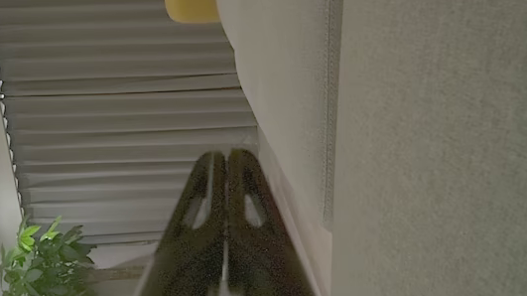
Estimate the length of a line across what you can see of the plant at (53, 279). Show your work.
Real span ~ 58.4 cm
Endpoints: (1, 284), (89, 276)
Span in the image = sqrt((89 - 1)**2 + (284 - 276)**2) = 88 px
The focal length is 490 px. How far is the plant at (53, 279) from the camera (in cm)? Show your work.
Depth = focal length * real span / span in the image = 490 * 58.4 / 88 = 325.2 cm
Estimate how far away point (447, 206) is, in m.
0.208
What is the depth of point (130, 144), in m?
3.928
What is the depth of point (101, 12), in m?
3.557
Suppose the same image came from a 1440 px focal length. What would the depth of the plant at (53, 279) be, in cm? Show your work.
Depth = focal length * real span / span in the image = 1440 * 58.4 / 88 = 955.6 cm
